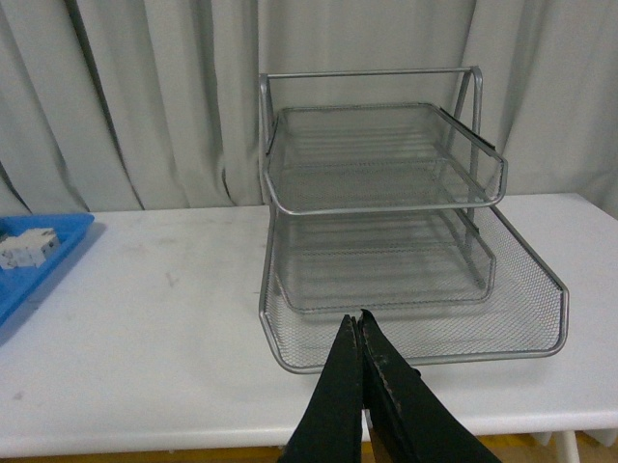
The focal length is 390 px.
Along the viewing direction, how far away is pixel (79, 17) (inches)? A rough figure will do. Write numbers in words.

Twenty-two inches

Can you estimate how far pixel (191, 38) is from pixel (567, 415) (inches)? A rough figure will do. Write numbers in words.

Twenty-six inches

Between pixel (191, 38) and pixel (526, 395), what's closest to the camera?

Pixel (526, 395)

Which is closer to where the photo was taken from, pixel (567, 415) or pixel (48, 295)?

Pixel (567, 415)

